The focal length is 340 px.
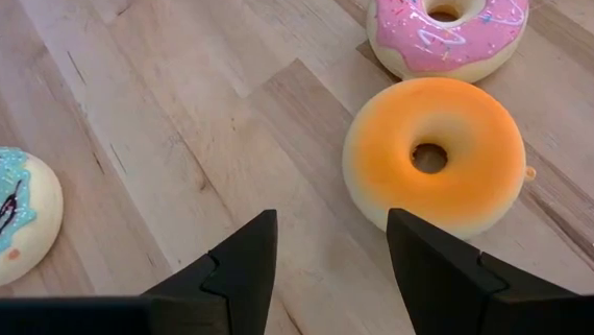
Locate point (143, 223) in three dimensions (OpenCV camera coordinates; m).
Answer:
(-0.091, 0.033, 0.203)

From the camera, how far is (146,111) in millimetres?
226

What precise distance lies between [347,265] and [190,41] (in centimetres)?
18.0

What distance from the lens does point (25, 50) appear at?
26.1 centimetres

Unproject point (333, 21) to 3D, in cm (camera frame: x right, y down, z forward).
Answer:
(2.4, -9.4, 21.9)

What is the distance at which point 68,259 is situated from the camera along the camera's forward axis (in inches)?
8.08

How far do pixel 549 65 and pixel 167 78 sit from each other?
0.232 meters

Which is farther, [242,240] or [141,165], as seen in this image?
[141,165]

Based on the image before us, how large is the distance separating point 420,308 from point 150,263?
0.528ft

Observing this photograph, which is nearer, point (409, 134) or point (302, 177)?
point (409, 134)

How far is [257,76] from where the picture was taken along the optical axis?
218 millimetres

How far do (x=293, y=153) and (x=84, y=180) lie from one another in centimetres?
13.5

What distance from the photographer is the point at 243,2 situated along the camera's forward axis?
0.776ft

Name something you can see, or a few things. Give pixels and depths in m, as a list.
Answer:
- orange donut [434,156]: 0.172 m

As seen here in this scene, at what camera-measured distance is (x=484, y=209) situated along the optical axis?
0.148 metres

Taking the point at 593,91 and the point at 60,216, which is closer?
the point at 593,91

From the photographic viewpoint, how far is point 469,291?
0.063 meters

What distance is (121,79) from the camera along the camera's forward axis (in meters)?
0.237
